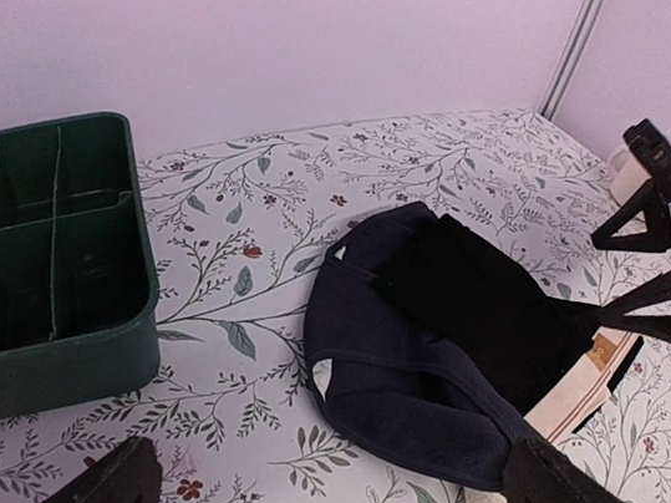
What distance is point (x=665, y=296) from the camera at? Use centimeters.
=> approximately 21.8 centimeters
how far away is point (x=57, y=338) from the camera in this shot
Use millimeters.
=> approximately 195 millimeters
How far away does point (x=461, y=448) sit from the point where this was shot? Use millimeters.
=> approximately 221 millimeters
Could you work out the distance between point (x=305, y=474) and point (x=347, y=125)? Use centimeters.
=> approximately 44.6 centimeters
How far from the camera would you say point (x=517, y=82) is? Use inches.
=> approximately 28.3 inches
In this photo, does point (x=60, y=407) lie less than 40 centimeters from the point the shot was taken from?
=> yep
